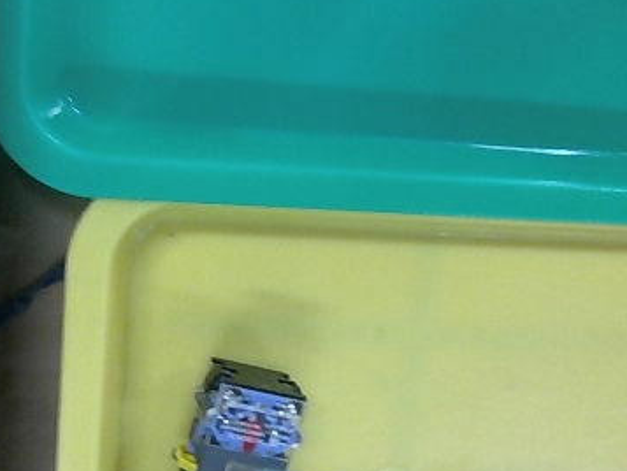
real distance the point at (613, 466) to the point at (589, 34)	188 millimetres
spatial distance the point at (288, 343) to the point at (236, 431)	44 millimetres
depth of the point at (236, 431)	289 millimetres
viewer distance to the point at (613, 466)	370 millimetres
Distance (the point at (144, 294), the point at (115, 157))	63 millimetres
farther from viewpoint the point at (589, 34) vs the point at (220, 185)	the point at (589, 34)
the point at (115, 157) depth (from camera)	257 millimetres
